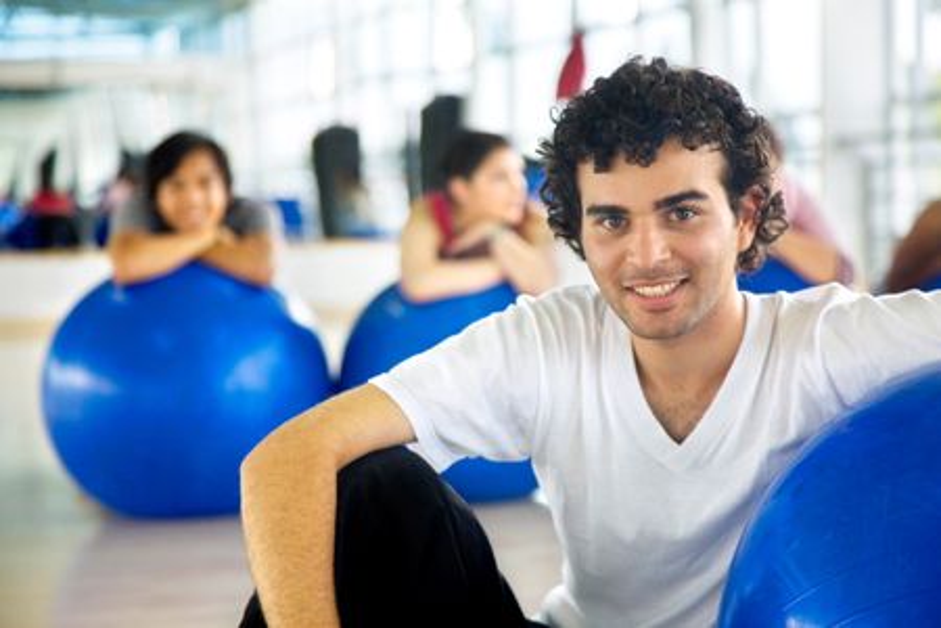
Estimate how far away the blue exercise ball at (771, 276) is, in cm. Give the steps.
Edges: (738, 285), (812, 282)
Actual size ≈ 16.4 cm
Size in pixels = √((812 − 738)² + (285 − 282)²) = 74 px
Focal length ≈ 1430 px
Distance = focal length × actual size ÷ size in pixels = 1430 × 16.4 ÷ 74 = 316.9 cm
